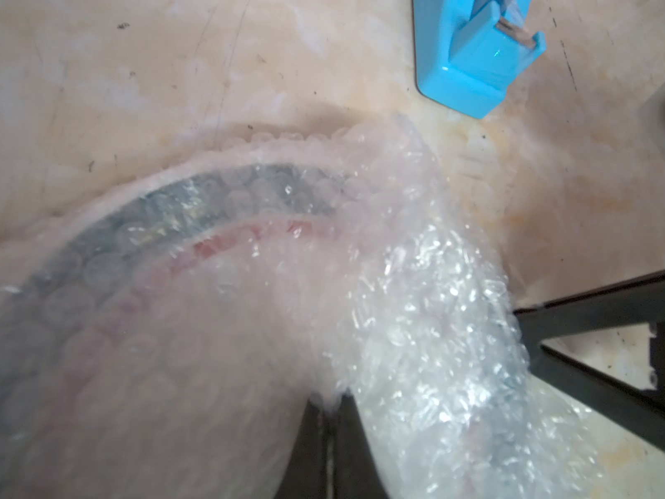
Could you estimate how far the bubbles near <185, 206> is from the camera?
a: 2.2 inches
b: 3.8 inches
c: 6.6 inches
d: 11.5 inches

b

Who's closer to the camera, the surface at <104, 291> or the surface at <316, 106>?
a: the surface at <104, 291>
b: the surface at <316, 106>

a

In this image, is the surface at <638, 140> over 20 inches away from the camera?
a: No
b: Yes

a

